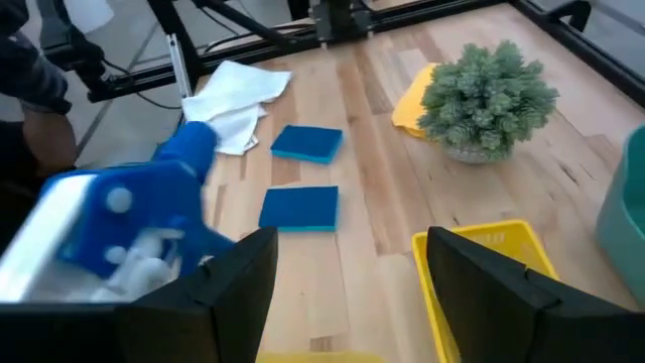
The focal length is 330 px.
1. Would the basket located at column 507, row 236 be on the left or right hand side of a person looking over the camera's shoulder?
right
2. If you push the blue sponge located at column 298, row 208 sideways from its right side, as seen from the camera, does it move toward the gripper or away from the gripper?
away from the gripper
